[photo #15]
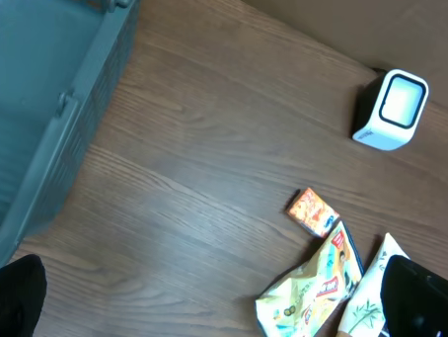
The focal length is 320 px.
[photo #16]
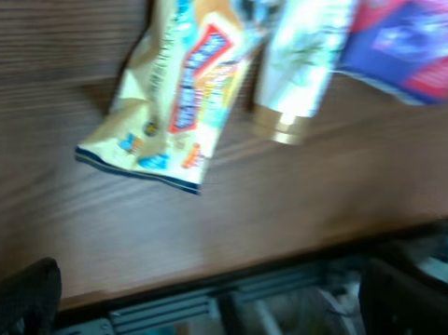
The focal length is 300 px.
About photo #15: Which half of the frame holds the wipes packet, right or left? Right.
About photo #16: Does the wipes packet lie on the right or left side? Left.
